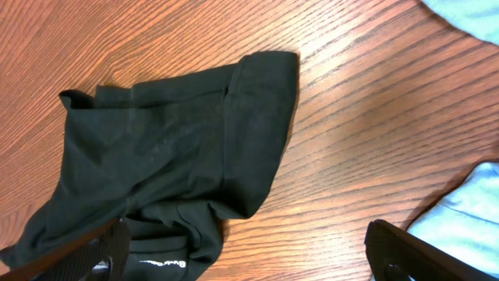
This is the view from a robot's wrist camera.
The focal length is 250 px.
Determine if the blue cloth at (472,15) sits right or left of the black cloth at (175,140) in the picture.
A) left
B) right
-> B
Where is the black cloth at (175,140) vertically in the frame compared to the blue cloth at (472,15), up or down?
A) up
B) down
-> B
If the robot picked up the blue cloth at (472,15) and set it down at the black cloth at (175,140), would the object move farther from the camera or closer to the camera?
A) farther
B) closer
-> A
